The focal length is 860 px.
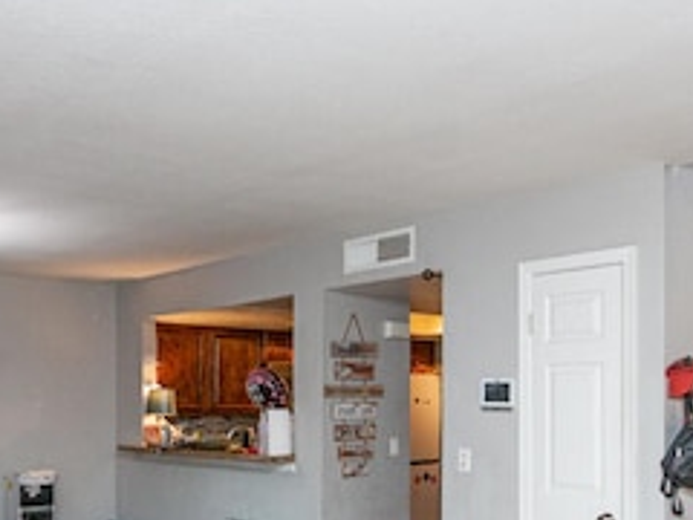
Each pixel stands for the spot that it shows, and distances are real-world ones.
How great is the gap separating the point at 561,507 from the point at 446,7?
251cm

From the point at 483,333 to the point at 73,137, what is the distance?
217 centimetres

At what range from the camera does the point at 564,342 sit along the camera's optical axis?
4013 mm

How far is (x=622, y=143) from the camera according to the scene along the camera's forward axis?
3.49 meters

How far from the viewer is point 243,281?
5797 mm

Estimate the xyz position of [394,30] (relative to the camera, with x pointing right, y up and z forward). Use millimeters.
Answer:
(119, 590, 2437)

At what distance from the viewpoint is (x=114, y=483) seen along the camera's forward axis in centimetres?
680

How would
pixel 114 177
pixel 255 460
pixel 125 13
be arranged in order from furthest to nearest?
pixel 255 460
pixel 114 177
pixel 125 13

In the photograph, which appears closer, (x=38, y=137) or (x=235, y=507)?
(x=38, y=137)

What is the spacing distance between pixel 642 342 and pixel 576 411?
1.45 feet

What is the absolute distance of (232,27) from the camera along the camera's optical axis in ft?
7.83

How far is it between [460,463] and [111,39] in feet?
9.28

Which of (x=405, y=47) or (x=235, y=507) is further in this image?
(x=235, y=507)

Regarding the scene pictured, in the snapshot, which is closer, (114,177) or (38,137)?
(38,137)

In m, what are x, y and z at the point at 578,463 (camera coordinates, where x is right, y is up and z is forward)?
(1.05, -0.93, 3.89)

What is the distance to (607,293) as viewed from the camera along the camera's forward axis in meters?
3.89

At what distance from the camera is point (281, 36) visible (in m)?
2.45

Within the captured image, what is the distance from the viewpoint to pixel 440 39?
250cm

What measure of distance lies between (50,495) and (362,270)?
123 inches

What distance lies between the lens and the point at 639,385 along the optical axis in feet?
12.2

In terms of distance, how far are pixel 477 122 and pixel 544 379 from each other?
1426 millimetres

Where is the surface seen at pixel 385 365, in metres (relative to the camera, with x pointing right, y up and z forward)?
(0.25, -0.71, 5.66)

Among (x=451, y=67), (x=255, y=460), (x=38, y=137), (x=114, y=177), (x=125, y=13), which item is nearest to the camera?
(x=125, y=13)
